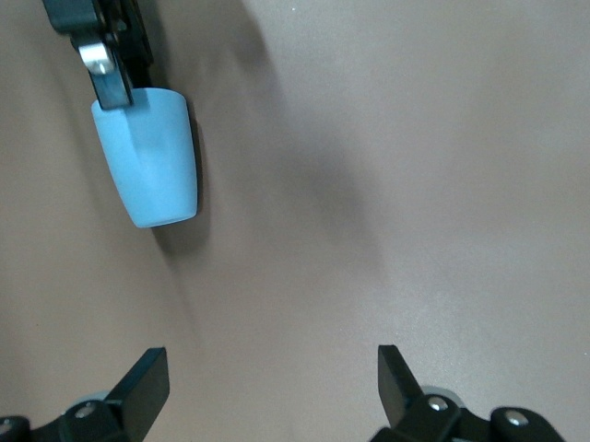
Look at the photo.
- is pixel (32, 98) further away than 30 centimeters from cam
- yes
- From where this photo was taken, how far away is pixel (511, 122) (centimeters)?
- 29.2 centimeters
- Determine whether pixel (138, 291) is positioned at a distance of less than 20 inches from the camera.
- yes
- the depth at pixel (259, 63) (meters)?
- 0.336 meters
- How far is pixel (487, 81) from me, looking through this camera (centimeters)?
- 29.7 centimeters
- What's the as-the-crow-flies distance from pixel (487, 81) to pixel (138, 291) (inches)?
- 14.6 inches
